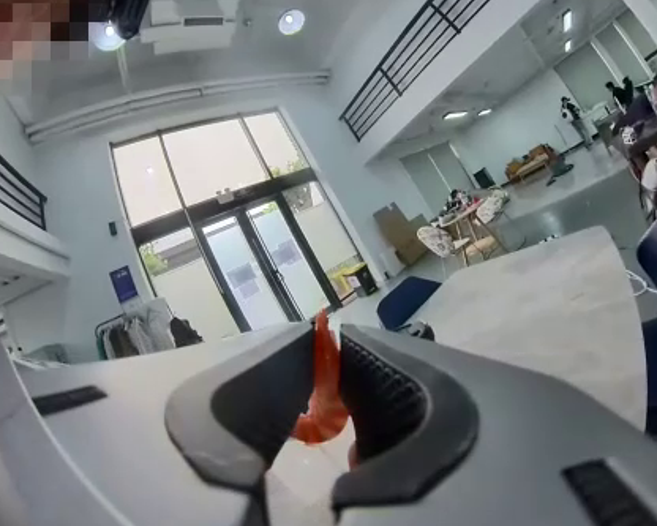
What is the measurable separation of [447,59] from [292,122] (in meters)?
3.22

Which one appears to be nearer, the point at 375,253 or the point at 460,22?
the point at 460,22

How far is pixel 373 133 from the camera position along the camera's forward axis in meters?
4.44

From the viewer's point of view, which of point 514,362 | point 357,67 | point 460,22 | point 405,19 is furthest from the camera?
point 357,67

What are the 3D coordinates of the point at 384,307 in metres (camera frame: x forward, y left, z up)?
(0.954, -0.222, -0.181)

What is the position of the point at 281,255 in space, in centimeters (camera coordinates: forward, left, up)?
(422.8, 82.9, 12.8)

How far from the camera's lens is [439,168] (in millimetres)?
6439

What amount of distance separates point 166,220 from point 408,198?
499.0 cm

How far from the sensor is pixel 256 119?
4.35 metres

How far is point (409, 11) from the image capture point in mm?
2476

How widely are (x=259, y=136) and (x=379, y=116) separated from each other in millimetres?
2526

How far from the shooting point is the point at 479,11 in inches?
69.73

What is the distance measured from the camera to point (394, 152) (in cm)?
543.7

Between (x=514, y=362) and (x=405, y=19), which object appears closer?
(x=514, y=362)

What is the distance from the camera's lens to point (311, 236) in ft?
14.84

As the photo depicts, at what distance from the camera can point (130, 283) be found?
2.87 meters

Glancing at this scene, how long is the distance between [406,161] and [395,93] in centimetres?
232.7

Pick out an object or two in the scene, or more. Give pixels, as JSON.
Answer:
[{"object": "shrimp", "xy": [324, 394]}]
